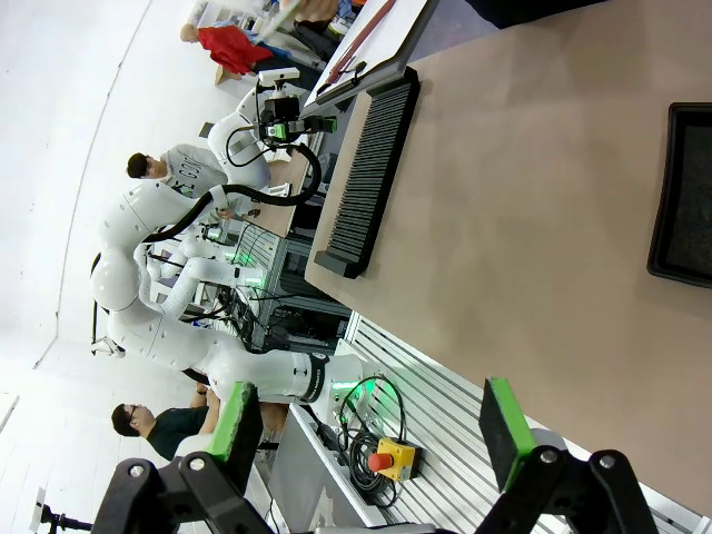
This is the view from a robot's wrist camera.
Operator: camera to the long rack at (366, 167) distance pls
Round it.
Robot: Roughly 89 centimetres from the viewpoint.
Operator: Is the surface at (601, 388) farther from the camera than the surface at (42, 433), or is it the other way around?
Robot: Looks like the surface at (42, 433).
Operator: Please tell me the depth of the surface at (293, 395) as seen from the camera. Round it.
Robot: 95 centimetres, roughly.
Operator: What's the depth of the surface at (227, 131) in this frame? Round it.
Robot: About 72 centimetres from the camera.
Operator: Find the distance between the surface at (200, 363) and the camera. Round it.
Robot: I'd estimate 84 centimetres.
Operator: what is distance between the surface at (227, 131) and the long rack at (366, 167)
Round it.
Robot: Around 33 centimetres, point to point.
